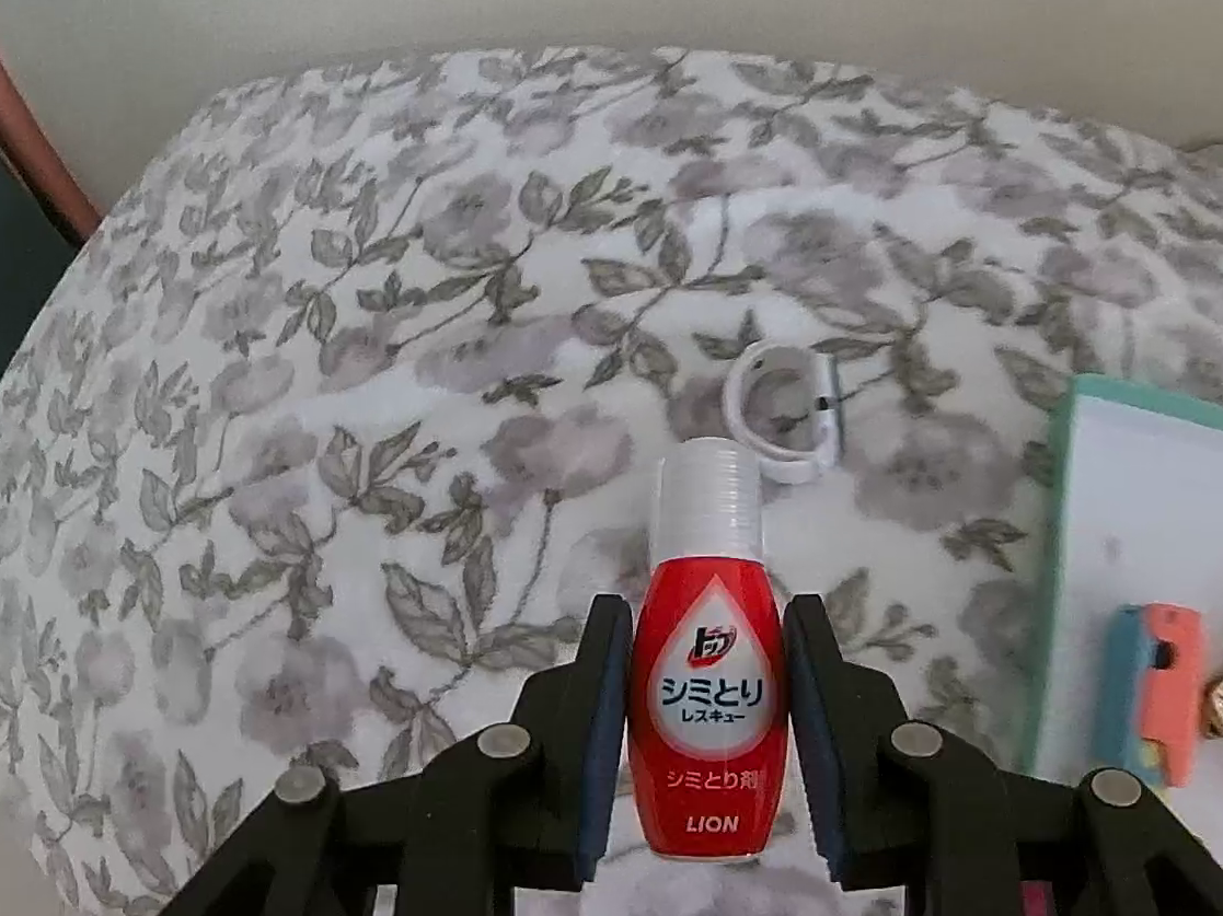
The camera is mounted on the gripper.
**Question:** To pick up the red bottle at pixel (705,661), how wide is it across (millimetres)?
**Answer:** roughly 25 millimetres

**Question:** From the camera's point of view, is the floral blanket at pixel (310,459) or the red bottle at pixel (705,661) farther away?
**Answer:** The more distant is the floral blanket.

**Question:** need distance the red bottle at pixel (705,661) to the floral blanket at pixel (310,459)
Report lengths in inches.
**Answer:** It comes to 11.1 inches.

